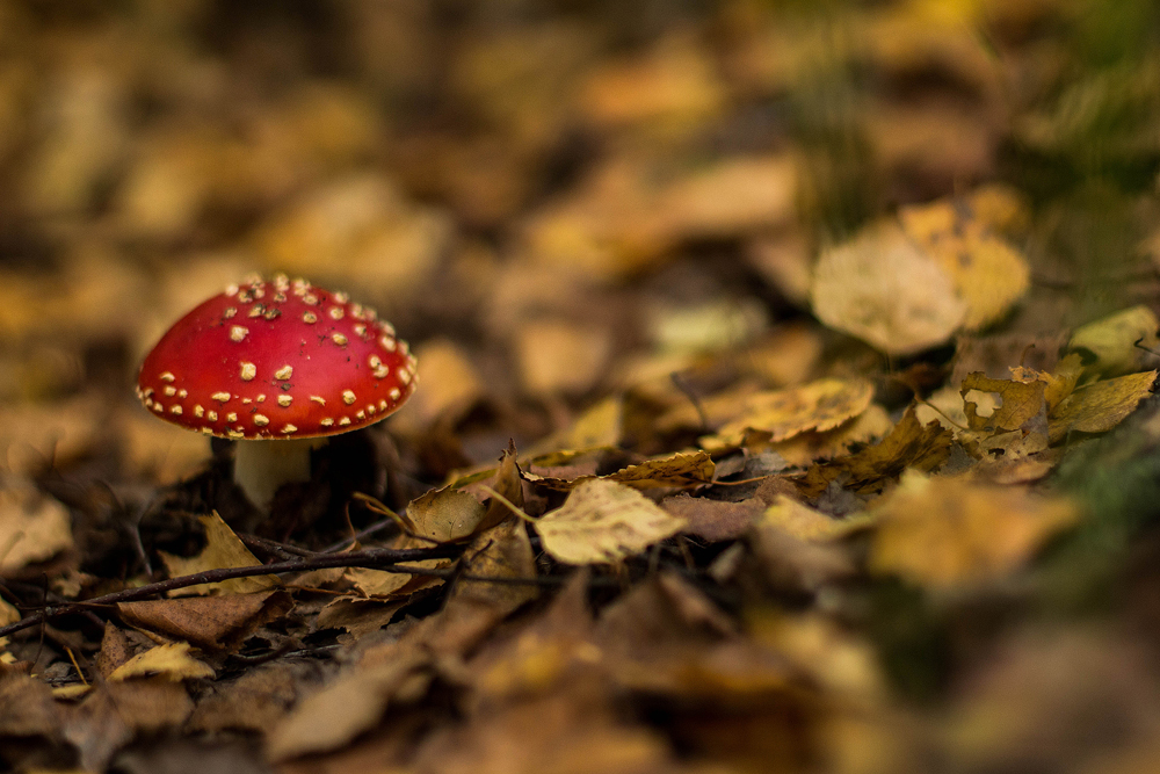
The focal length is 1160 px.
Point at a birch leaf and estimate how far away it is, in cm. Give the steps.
Location: (604, 523)
Edges: (536, 530), (683, 519)
Span in pixels = sqrt((683 - 536)**2 + (530 - 519)**2) = 147 px
True span ~ 3.4 cm
Depth = focal length * true span / span in pixels = 1160 * 3.4 / 147 = 26.8 cm
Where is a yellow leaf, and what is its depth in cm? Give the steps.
Location: (961, 530)
Edges: (875, 537), (1077, 516)
Span in pixels = sqrt((1077 - 875)**2 + (537 - 516)**2) = 203 px
True span ~ 3.9 cm
Depth = focal length * true span / span in pixels = 1160 * 3.9 / 203 = 22.3 cm
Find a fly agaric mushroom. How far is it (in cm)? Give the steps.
Location: (276, 375)
Edges: (137, 389), (413, 363)
Span in pixels = sqrt((413 - 137)**2 + (389 - 363)**2) = 277 px
True span ~ 8.0 cm
Depth = focal length * true span / span in pixels = 1160 * 8.0 / 277 = 33.5 cm
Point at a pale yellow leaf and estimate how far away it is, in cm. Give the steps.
Location: (886, 293)
Edges: (817, 263), (962, 323)
Span in pixels = sqrt((962 - 817)**2 + (323 - 263)**2) = 157 px
True span ~ 4.7 cm
Depth = focal length * true span / span in pixels = 1160 * 4.7 / 157 = 34.7 cm
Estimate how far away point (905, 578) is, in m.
0.224
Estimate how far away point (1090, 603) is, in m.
0.211
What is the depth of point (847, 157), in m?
0.374
